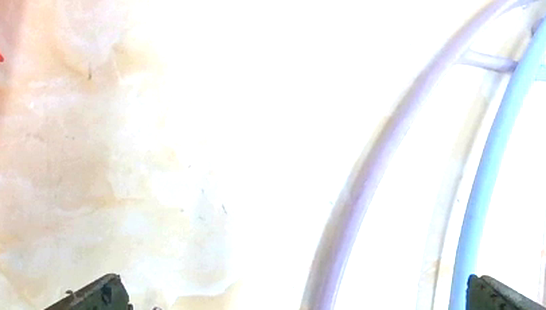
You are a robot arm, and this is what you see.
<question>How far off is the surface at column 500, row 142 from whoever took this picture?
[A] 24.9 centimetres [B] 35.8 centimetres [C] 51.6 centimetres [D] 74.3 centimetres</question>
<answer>A</answer>
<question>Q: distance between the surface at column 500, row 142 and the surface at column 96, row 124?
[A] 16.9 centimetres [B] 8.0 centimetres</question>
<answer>A</answer>
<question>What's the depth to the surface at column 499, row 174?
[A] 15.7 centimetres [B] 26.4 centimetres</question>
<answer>B</answer>
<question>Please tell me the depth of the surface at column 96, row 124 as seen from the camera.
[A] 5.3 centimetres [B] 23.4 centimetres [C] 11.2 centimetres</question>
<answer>B</answer>
